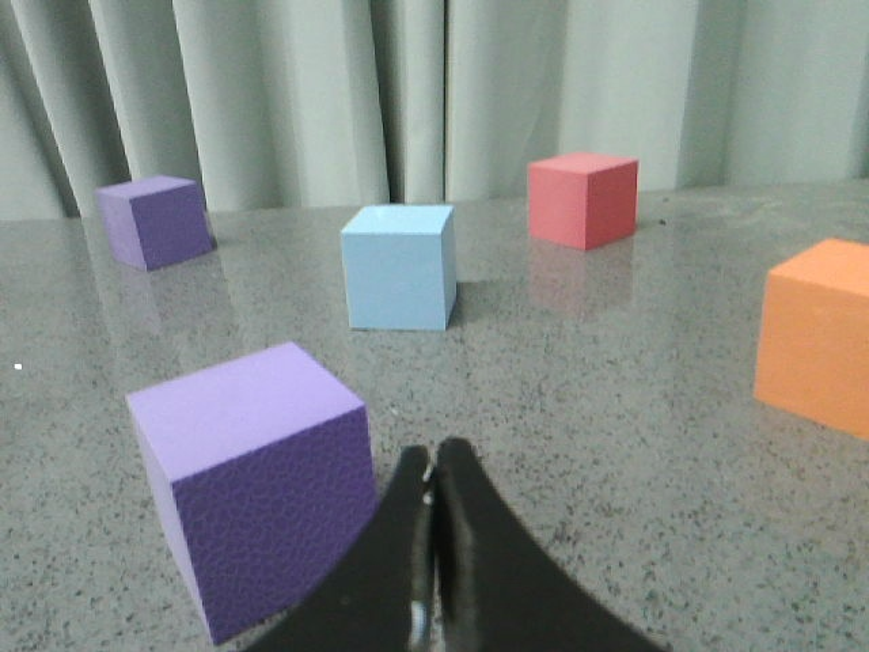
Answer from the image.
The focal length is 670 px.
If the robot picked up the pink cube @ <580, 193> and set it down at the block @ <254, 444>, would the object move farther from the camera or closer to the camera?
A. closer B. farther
A
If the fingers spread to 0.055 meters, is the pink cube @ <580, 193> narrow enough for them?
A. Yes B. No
B
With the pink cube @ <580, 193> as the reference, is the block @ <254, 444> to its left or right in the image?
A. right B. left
B
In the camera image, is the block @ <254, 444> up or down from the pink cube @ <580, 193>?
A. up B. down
B
